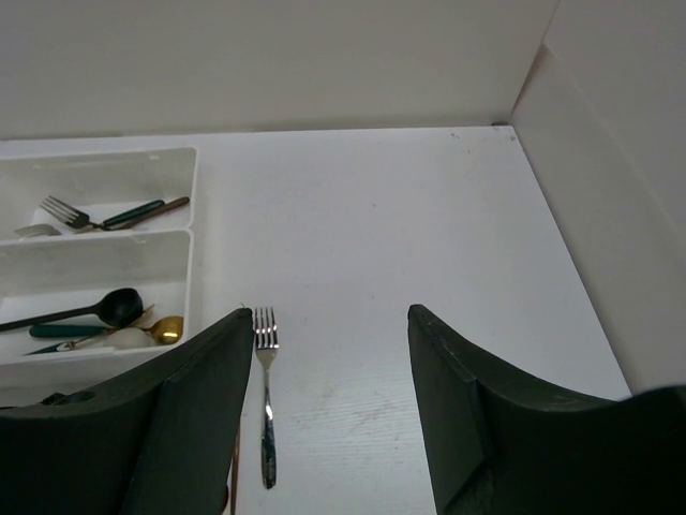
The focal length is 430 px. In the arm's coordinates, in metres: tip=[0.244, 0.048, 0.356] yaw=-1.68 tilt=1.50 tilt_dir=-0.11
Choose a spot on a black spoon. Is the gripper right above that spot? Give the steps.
Black spoon: at (107, 308)
Where the gripper would land: (335, 476)
Gap right in the image ≈ -0.262 m
Gap up in the image ≈ 0.165 m
Image right, in the arm's axes = (cos(yaw), sin(yaw)) = (cos(-1.68), sin(-1.68)) = (-0.109, -0.994)
Image up, in the arm's axes = (-sin(yaw), cos(yaw)) = (0.994, -0.109)
Move = gap right · image right + gap up · image up = -0.262 · (-0.109, -0.994) + 0.165 · (0.994, -0.109) = (0.193, 0.242) m
Goal = tip + move = (0.244, 0.048) + (0.193, 0.242) = (0.437, 0.290) m
Distance to move = √(0.193² + 0.242²) = 0.310 m
Lined up (within 0.02 m)? 0.310 ≥ 0.02, so no
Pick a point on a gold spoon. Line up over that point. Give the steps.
Gold spoon: at (165, 327)
Where the gripper would land: (335, 476)
Gap right in the image ≈ -0.194 m
Gap up in the image ≈ 0.147 m
Image right, in the arm's axes = (cos(yaw), sin(yaw)) = (cos(-1.68), sin(-1.68)) = (-0.109, -0.994)
Image up, in the arm's axes = (-sin(yaw), cos(yaw)) = (0.994, -0.109)
Move = gap right · image right + gap up · image up = -0.194 · (-0.109, -0.994) + 0.147 · (0.994, -0.109) = (0.167, 0.177) m
Goal = tip + move = (0.244, 0.048) + (0.167, 0.177) = (0.411, 0.225) m
Distance to move = √(0.167² + 0.177²) = 0.243 m
Lined up already (within 0.02 m)? 0.243 ≥ 0.02, so no
